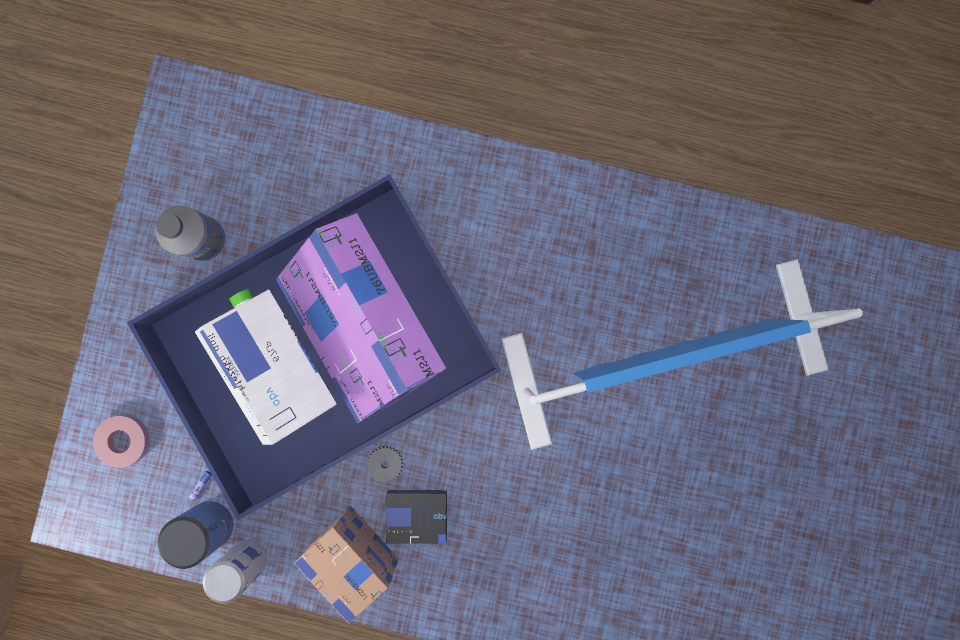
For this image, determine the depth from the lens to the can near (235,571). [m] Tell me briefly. It's 1.17 m away.
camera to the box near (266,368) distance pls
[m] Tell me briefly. Estimated at 1.17 m.
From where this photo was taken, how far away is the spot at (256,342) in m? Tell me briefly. About 1.17 m.
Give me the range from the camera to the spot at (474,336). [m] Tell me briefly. 1.30 m from the camera.
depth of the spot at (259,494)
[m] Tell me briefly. Looks like 1.30 m.
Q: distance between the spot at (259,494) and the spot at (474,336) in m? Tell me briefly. approx 0.37 m
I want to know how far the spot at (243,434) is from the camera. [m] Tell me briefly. 1.30 m or so.
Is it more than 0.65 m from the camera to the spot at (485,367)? yes
